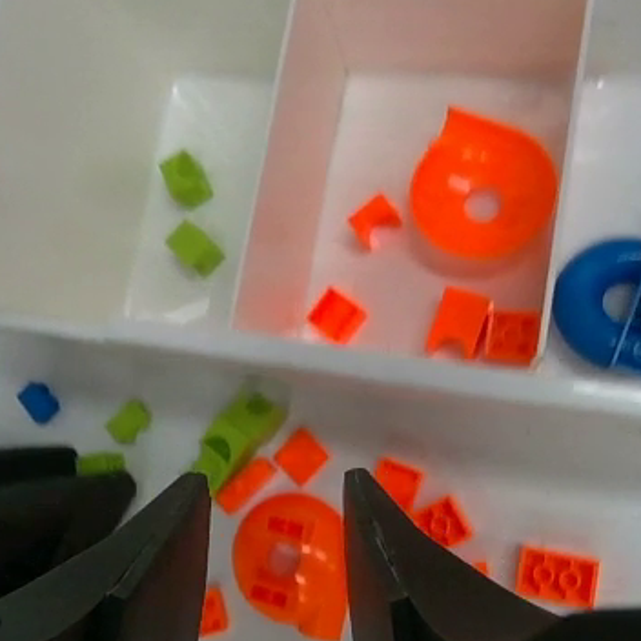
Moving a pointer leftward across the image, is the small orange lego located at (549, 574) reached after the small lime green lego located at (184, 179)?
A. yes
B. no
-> B. no
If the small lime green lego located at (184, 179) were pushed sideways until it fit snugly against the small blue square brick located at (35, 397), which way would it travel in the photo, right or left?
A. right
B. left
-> B. left
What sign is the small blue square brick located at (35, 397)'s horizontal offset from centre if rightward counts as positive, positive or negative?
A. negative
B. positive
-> A. negative
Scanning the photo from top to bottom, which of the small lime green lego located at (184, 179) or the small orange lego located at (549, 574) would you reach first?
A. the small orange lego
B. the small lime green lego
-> B. the small lime green lego
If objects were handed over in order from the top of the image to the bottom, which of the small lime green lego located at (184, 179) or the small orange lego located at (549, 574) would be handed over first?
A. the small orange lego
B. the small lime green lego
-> B. the small lime green lego
